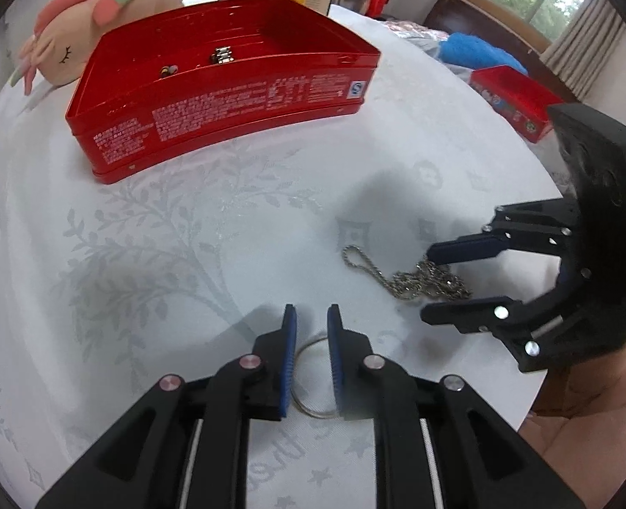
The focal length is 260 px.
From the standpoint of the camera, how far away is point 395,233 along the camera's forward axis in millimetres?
175

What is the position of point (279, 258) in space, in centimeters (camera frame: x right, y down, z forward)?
(-1.9, 0.3, 15.2)

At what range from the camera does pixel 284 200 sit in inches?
6.63

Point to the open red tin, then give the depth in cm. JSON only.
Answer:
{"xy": [225, 112], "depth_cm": 15.6}

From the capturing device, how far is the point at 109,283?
0.123 metres

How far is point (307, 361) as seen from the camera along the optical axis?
13.3cm

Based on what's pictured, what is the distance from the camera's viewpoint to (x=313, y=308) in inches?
5.70

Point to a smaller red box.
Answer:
[513, 99]

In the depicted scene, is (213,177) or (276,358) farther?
(213,177)

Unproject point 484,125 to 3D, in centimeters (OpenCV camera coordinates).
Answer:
(25.7, -19.1, 29.1)

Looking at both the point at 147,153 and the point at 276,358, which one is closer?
the point at 276,358

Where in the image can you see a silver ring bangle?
(310,410)

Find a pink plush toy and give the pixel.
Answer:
(98, 23)

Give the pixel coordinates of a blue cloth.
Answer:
(475, 53)

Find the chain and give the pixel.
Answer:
[407,283]

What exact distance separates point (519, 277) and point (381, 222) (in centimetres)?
15.3

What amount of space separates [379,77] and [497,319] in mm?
307

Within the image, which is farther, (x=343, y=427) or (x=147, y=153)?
(x=147, y=153)

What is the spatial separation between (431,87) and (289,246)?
337 mm

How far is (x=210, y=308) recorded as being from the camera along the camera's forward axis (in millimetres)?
133

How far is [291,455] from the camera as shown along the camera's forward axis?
0.110 m

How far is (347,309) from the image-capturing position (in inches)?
5.84

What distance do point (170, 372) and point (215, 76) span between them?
0.175m
